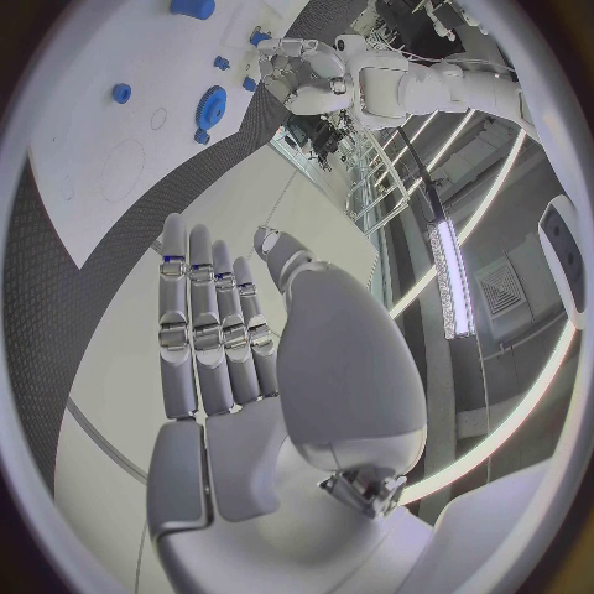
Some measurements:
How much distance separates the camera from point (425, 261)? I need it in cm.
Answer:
About 214 cm from the camera.
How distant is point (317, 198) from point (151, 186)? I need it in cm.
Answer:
~136 cm
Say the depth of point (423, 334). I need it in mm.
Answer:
Roughly 2034 mm from the viewpoint.
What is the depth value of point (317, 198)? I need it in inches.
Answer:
Around 53 in.
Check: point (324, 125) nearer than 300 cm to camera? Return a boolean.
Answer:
True
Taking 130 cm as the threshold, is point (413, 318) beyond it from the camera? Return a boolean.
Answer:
True
